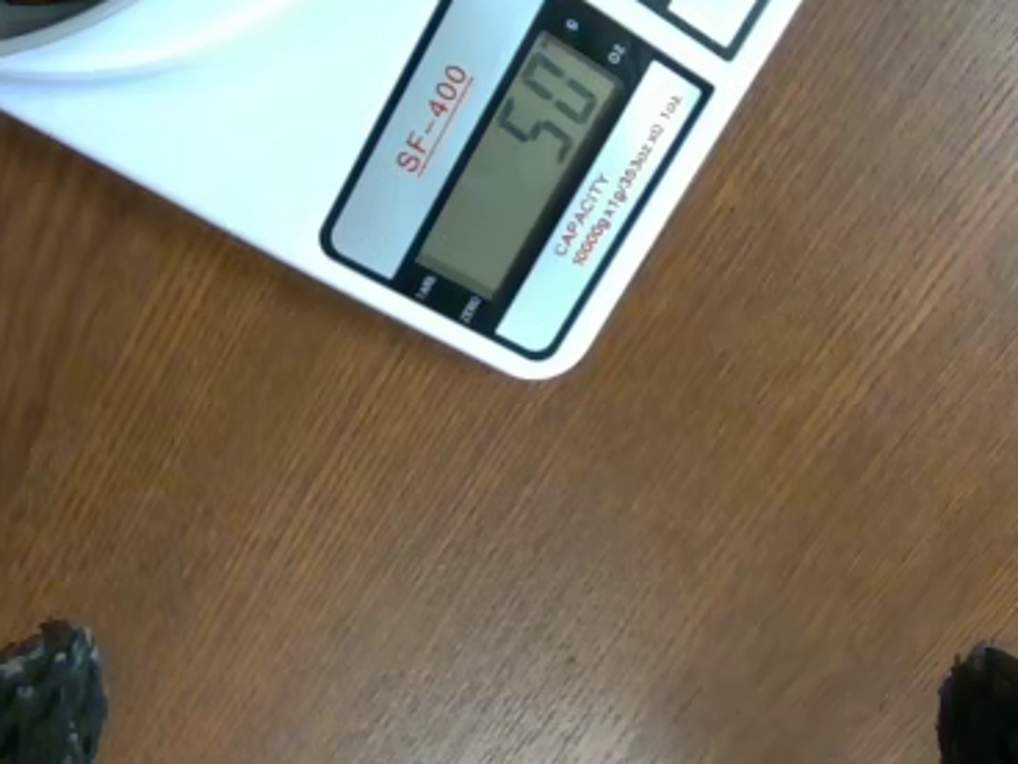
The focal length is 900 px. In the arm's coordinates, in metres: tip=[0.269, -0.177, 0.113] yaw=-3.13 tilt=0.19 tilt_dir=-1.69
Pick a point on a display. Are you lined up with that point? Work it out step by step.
Display: at (565, 92)
Going straight down, the gripper lands at: (522, 377)
Gap right in the image ~ 0.008 m
Gap up in the image ~ 0.064 m
Image right, in the arm's axes = (cos(yaw), sin(yaw)) = (cos(-3.13), sin(-3.13)) = (-1.000, -0.012)
Image up, in the arm's axes = (-sin(yaw), cos(yaw)) = (0.012, -1.000)
Move = gap right * image right + gap up * image up = 0.008 * (-1.000, -0.012) + 0.064 * (0.012, -1.000) = (-0.007, -0.064) m
Goal = tip + move = (0.269, -0.177) + (-0.007, -0.064) = (0.262, -0.241) m
Distance to move = sqrt((-0.007)**2 + (-0.064)**2) = 0.064 m
Lined up (within 0.02 m)? 0.064 >= 0.02, so no
